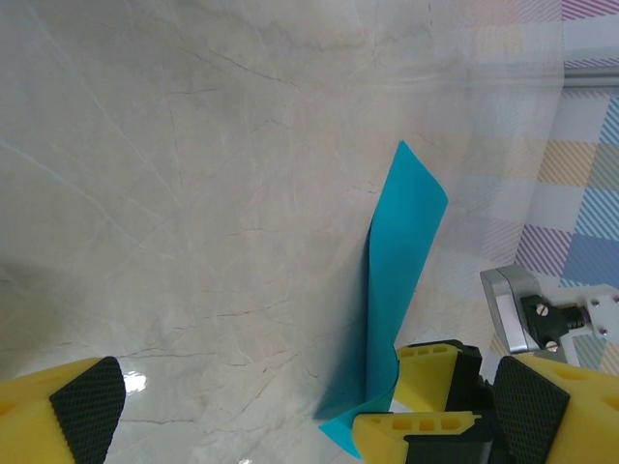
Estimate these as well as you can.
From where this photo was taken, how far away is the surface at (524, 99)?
about 47.4cm
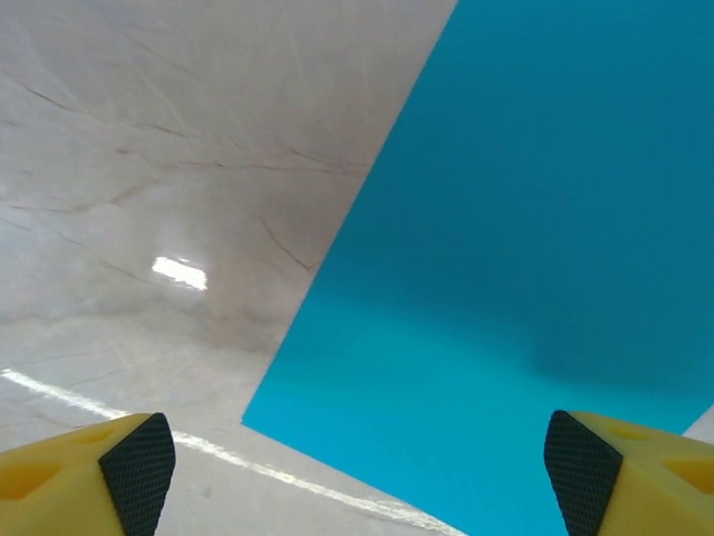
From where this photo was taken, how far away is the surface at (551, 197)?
about 9.5cm
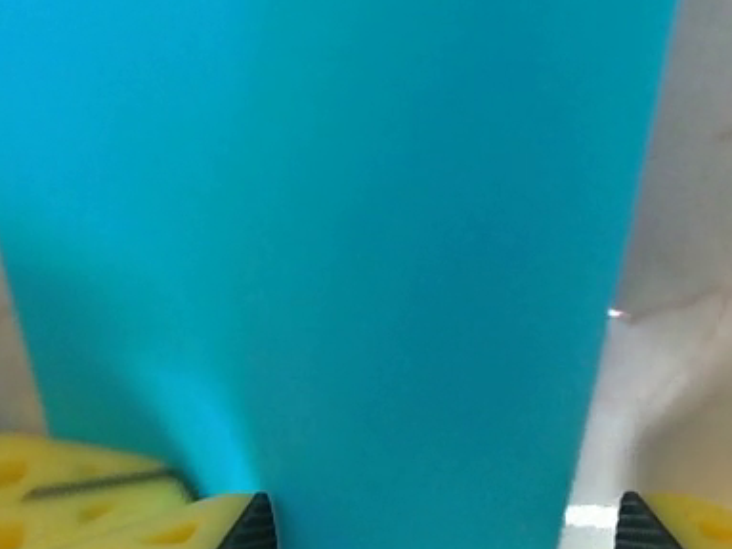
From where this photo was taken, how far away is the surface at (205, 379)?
about 10.5cm
